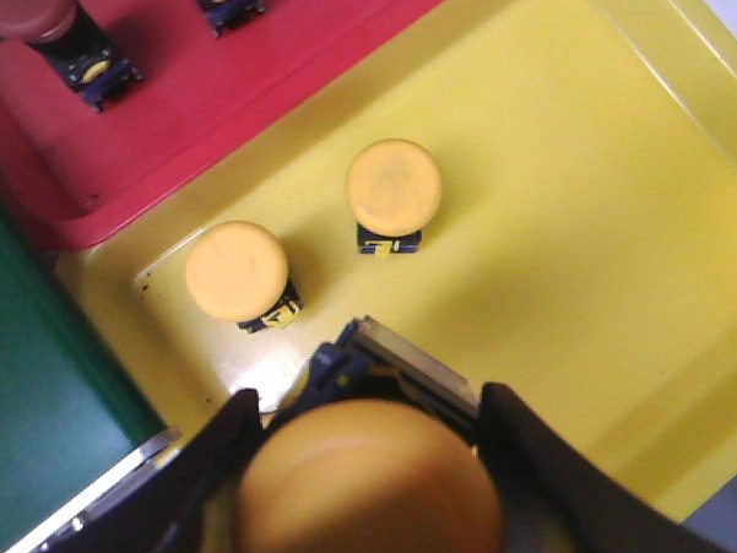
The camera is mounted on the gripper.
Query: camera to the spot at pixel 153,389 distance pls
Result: 26.3 cm
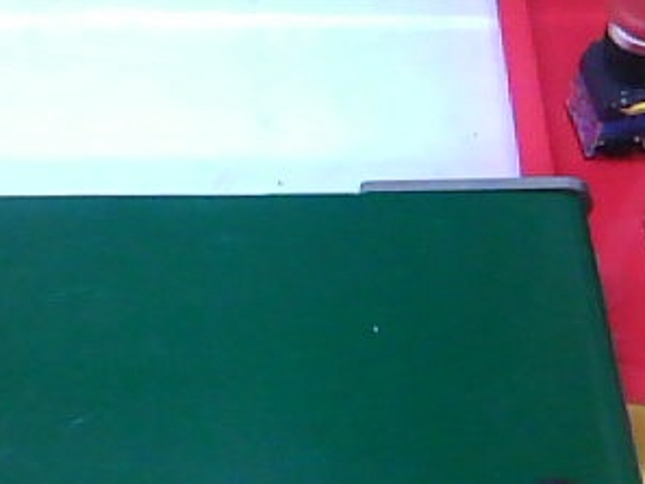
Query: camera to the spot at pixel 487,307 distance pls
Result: 33.9 cm
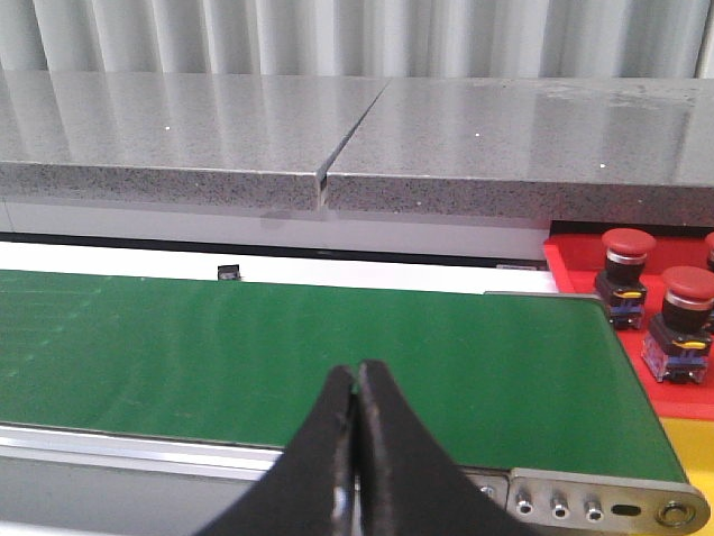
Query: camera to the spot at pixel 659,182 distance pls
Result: 48.4 cm
